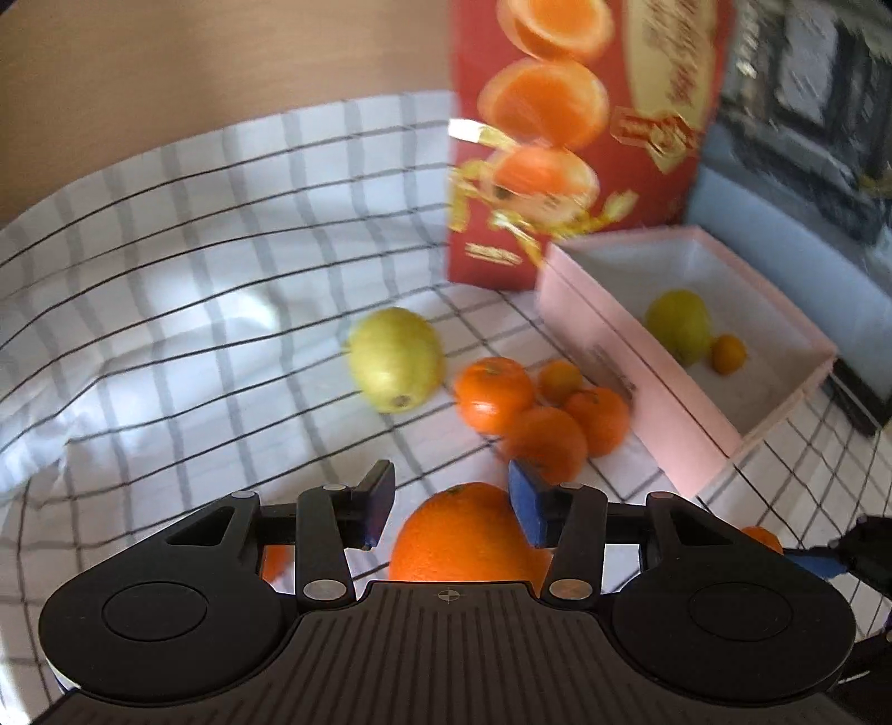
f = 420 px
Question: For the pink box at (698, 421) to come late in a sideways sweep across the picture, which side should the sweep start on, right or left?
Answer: left

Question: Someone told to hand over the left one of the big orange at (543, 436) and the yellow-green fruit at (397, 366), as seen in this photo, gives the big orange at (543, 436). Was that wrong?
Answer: yes

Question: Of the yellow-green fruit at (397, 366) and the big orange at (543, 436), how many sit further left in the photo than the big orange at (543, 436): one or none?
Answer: one

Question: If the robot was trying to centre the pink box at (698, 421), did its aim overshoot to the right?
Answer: no

